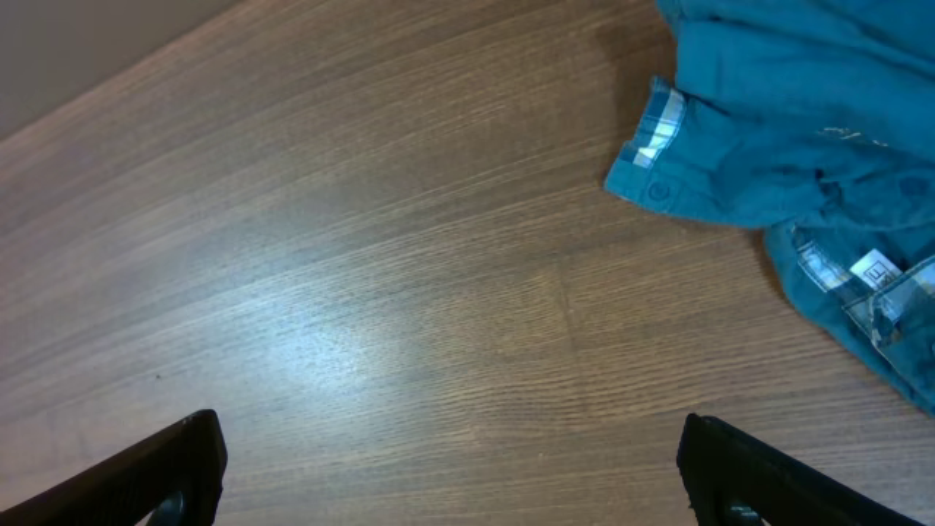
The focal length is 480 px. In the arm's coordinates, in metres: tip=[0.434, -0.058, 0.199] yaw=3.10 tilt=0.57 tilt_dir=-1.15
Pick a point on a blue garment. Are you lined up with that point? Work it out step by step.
Blue garment: pixel (783, 148)
Spot straight below the gripper: (557, 344)
Gap right in the image ≈ 0.120 m
Gap up in the image ≈ 0.106 m
Image right, in the arm's axes = (cos(yaw), sin(yaw)) = (cos(3.10), sin(3.10)) = (-0.999, 0.042)
Image up, in the arm's axes = (-sin(yaw), cos(yaw)) = (-0.042, -0.999)
Move = gap right × image right + gap up × image up = 0.120 × (-0.999, 0.042) + 0.106 × (-0.042, -0.999) = (-0.124, -0.101) m
Goal = tip + move = (0.434, -0.058) + (-0.124, -0.101) = (0.310, -0.159) m
Length of the move = √((-0.124)² + (-0.101)²) = 0.160 m
Lined up (within 0.02 m)? 0.160 ≥ 0.02, so no
